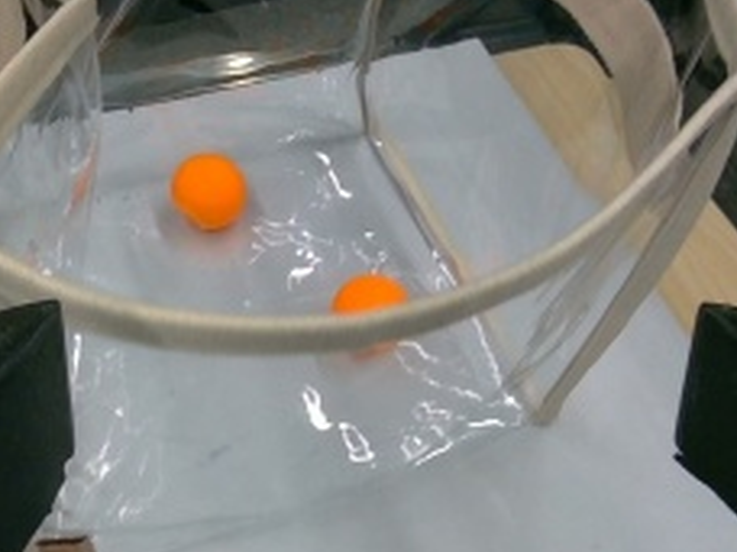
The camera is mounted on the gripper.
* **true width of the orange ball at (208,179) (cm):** 4.2
